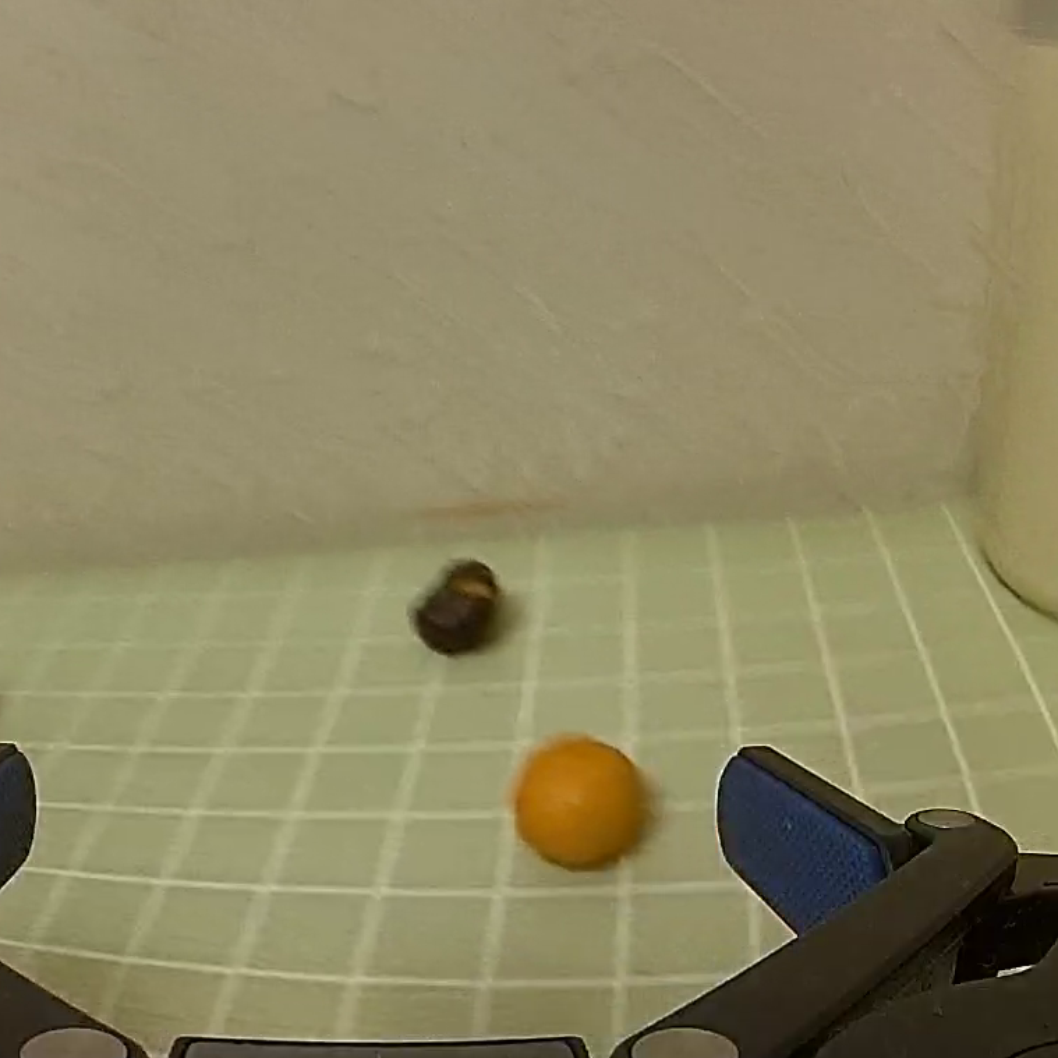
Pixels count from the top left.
The width of the small orange fruit at (x=577, y=795) is 3.9 cm.
Judging by eye, the small orange fruit at (x=577, y=795) is 29.2 cm from the camera.
